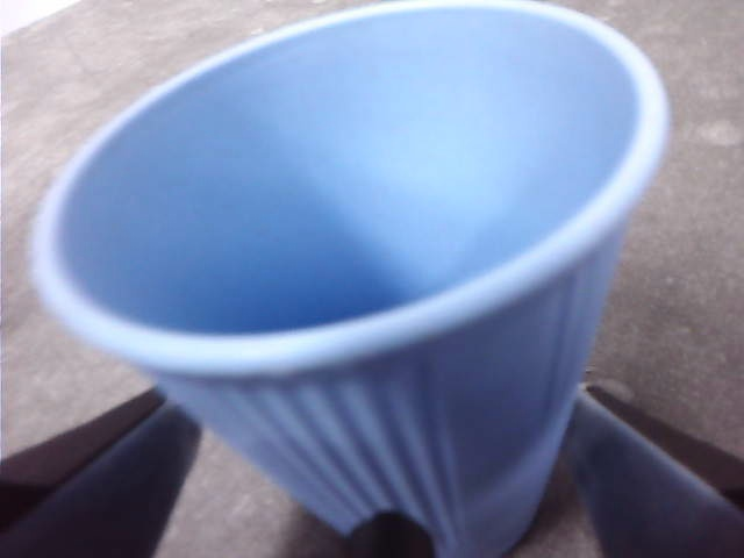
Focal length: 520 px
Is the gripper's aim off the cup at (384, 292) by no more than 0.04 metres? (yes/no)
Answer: yes
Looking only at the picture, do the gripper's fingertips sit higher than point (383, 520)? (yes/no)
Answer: Yes.
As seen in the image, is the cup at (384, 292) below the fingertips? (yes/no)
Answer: No.
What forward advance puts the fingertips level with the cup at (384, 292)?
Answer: Estimated 0.7 inches.
